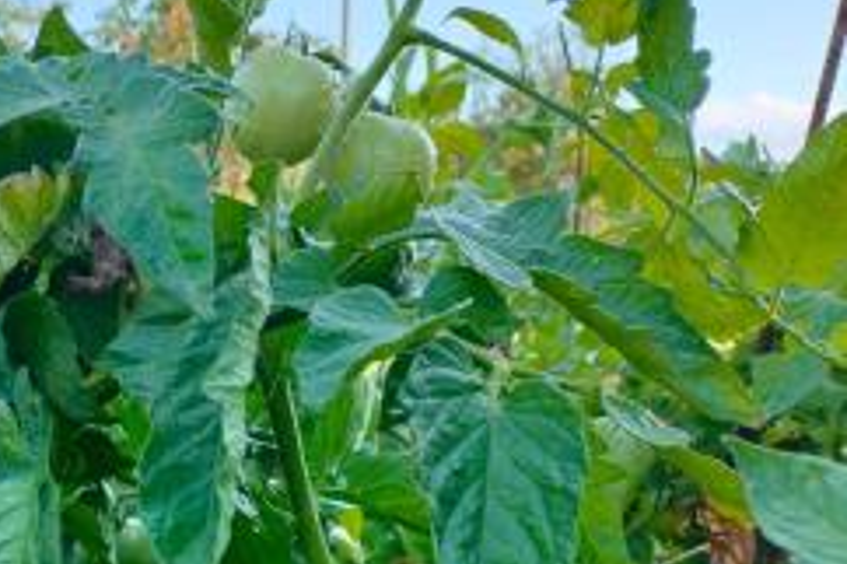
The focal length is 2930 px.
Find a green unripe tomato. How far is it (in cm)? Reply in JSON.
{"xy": [379, 176], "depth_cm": 121.3}
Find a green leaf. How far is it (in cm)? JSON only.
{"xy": [498, 527], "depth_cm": 97.7}
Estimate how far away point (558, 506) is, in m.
0.982
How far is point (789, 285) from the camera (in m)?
1.151
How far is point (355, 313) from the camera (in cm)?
101.8
